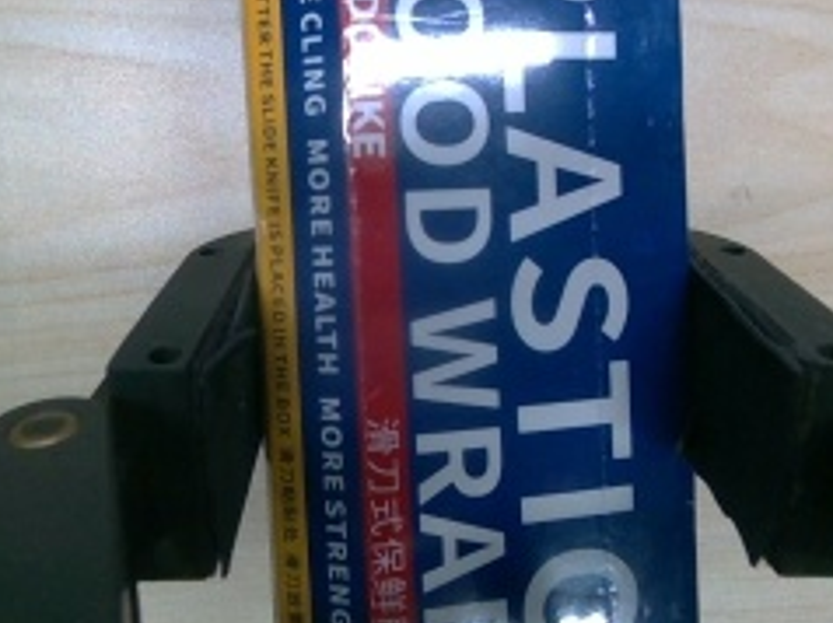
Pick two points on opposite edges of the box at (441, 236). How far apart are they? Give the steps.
Real span ≈ 4.6 cm
Endpoints: (260, 242), (683, 229)
Span in the image = √((683 − 260)² + (242 − 229)²) = 423 px
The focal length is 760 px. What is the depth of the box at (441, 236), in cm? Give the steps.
Distance from the camera = focal length × real span ÷ span in the image = 760 × 4.6 ÷ 423 = 8.3 cm
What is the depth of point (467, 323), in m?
0.079
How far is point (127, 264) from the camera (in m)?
0.136
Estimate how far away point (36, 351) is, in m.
0.135
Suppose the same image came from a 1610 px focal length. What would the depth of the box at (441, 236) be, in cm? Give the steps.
Distance from the camera = focal length × real span ÷ span in the image = 1610 × 4.6 ÷ 423 = 17.5 cm
